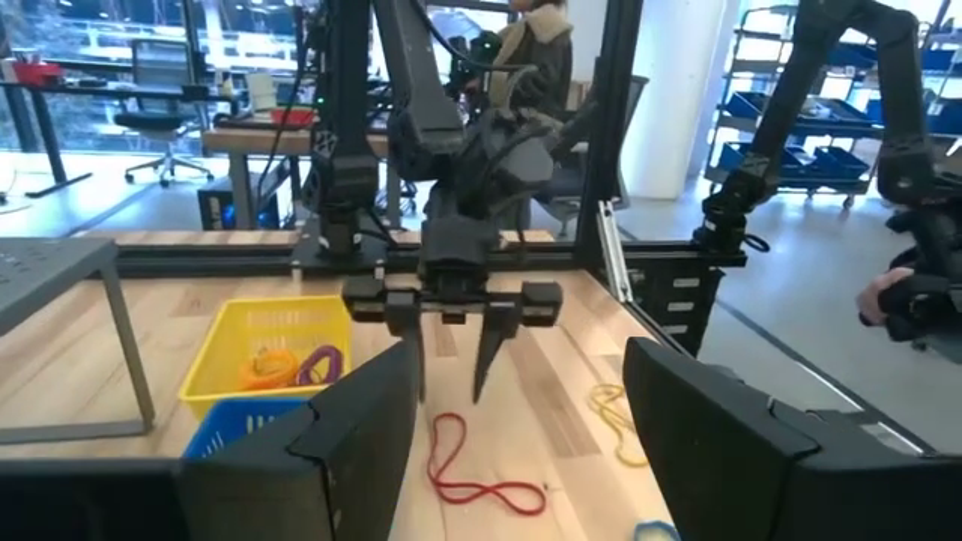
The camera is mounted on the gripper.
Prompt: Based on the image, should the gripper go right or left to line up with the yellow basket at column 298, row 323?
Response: left

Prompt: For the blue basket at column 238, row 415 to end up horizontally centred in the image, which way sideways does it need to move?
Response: right

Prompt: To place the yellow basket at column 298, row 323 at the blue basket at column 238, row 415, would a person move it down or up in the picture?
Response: down

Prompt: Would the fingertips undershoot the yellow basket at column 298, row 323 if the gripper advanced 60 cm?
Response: no

